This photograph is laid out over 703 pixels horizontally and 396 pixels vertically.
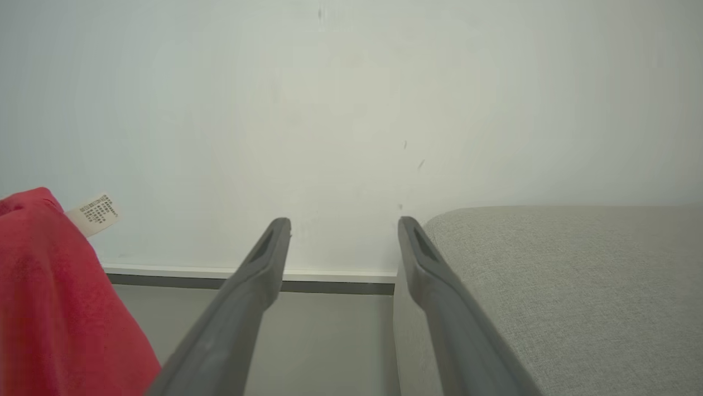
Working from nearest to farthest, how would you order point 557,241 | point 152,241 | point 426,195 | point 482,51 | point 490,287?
point 490,287 → point 557,241 → point 482,51 → point 426,195 → point 152,241

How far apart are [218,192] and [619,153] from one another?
78.4 centimetres

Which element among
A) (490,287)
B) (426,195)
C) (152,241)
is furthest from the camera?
(152,241)

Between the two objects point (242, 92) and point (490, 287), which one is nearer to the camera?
point (490, 287)

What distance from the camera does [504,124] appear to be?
477 mm

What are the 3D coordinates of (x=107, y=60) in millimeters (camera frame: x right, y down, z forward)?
(-419, -238, 462)

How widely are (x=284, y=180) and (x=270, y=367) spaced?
375mm

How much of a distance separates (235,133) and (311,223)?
0.230m

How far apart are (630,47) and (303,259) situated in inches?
27.98

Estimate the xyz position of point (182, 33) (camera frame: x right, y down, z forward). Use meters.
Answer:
(-0.271, -0.263, 0.441)

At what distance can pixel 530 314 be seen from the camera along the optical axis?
0.222m

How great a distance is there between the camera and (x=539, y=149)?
1.609ft

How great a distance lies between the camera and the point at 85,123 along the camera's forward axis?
20.15 inches

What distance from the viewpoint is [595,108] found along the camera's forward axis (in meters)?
0.453

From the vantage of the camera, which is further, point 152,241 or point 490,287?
point 152,241

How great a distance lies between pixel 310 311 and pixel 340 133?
0.415m

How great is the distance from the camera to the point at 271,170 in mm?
537

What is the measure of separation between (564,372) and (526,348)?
0.093ft

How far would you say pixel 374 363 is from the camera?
512 millimetres

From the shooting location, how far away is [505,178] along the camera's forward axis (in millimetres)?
518

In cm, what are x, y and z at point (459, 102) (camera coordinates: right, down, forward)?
(18.3, -16.1, 46.6)

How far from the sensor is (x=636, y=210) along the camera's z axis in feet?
1.200
